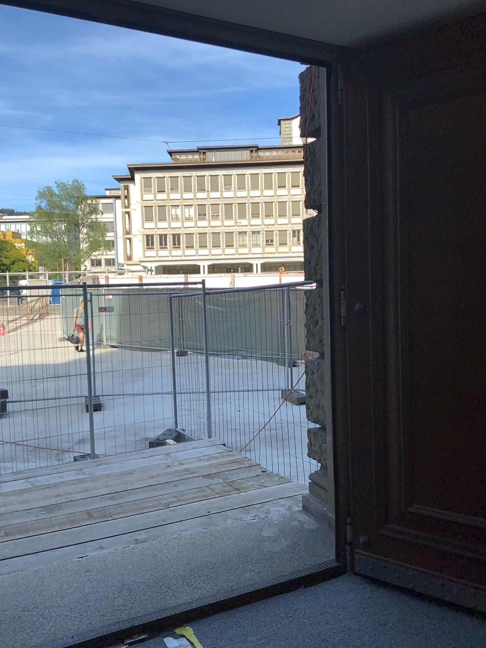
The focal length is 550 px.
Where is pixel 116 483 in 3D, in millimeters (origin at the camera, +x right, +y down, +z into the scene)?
(-1066, 1344, 4700)

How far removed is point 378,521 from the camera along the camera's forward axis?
300 centimetres

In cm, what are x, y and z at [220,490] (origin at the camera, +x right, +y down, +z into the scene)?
(-18, 134, 448)

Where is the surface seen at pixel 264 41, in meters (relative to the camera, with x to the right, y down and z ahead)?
(0.11, -1.46, 2.85)

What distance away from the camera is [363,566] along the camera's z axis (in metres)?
3.07

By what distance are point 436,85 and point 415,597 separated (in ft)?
8.43

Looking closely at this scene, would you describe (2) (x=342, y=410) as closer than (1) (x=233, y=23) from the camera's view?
No

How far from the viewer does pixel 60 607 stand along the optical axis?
110 inches

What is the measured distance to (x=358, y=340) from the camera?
9.90 feet

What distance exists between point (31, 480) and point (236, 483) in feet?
5.90

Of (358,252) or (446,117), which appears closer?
(446,117)

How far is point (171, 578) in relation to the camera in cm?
304

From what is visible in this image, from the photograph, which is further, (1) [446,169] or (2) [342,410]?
(2) [342,410]

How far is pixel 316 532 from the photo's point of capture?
3.62m

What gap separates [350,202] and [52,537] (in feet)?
9.38

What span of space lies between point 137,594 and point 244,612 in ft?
1.84

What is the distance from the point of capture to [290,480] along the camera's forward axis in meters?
4.68

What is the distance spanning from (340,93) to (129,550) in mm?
2955

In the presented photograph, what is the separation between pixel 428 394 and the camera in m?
2.78

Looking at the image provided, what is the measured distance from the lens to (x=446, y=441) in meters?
2.74

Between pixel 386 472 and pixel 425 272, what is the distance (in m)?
1.07
